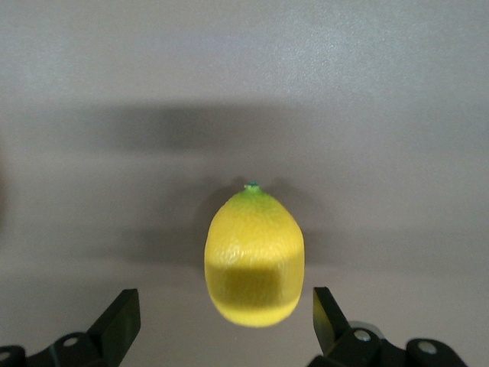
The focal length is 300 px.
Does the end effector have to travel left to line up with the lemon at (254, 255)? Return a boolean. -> False
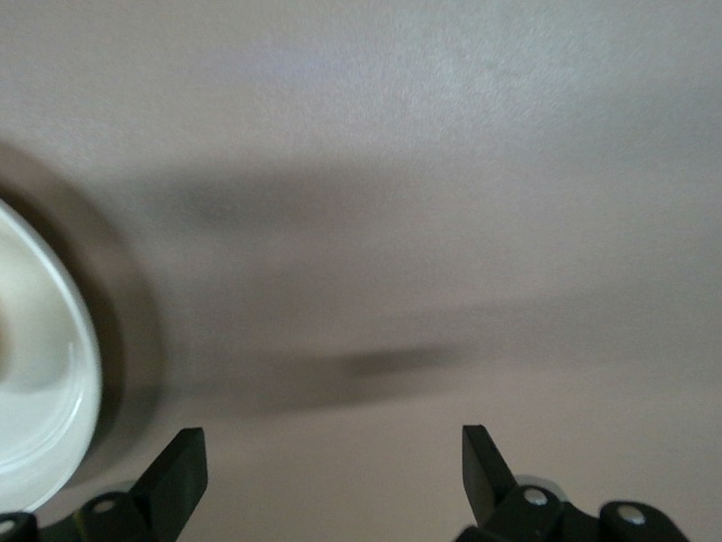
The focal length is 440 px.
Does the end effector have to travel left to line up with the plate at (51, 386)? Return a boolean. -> True
